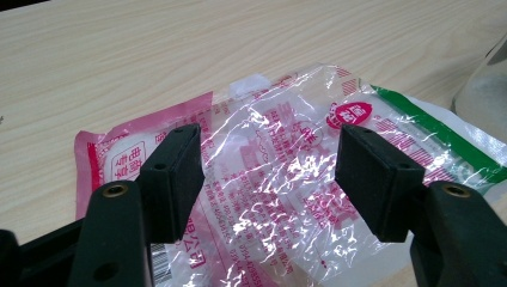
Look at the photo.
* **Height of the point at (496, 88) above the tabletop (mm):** 37
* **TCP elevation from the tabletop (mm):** 67
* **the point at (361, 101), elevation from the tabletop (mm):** 40
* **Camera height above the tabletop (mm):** 157
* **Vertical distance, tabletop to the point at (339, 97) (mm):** 44
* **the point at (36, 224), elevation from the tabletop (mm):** 0
